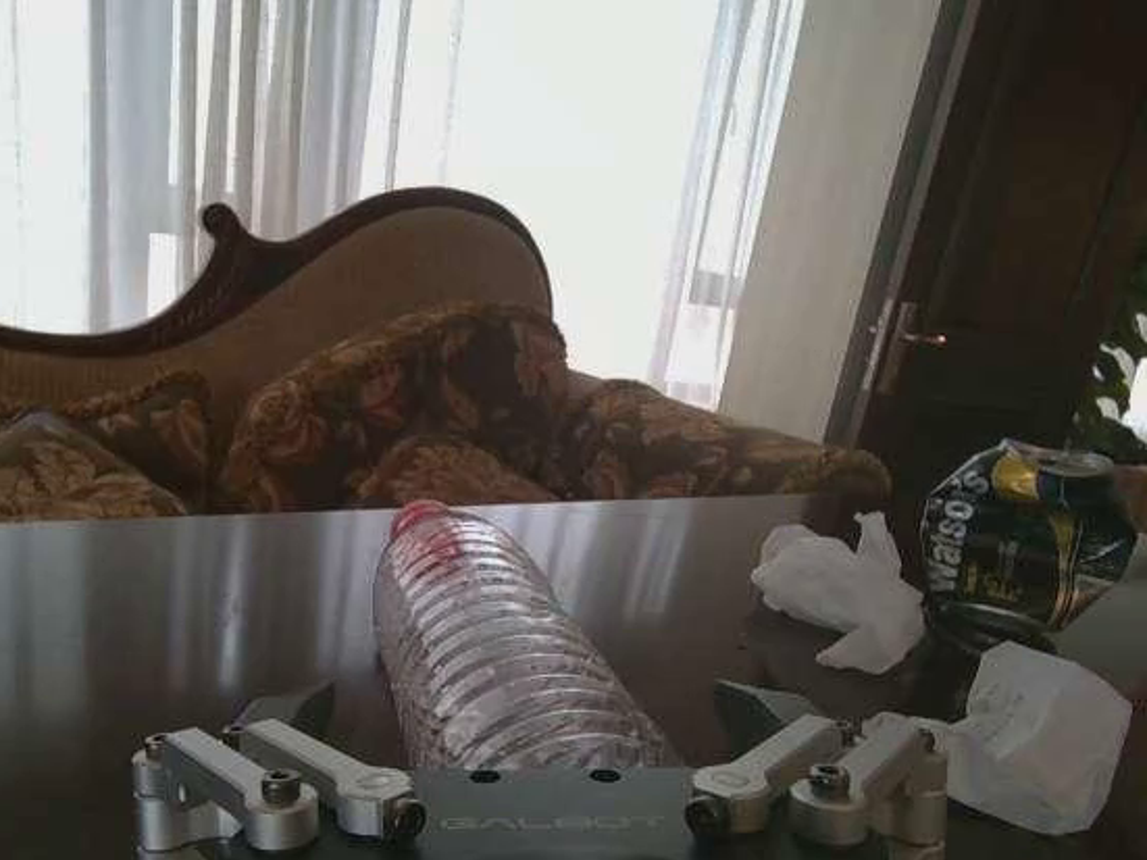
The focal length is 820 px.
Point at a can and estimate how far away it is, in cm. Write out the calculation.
Pixel: (1029, 538)
Edges: (1013, 440), (1043, 640)
Apparent span = sqrt((1043 - 1013)**2 + (640 - 440)**2) = 202 px
Actual span ~ 10.9 cm
Distance = focal length * actual span / apparent span = 820 * 10.9 / 202 = 44.2 cm
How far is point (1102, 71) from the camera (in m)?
2.01
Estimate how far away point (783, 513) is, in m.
0.64
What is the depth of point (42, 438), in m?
1.22
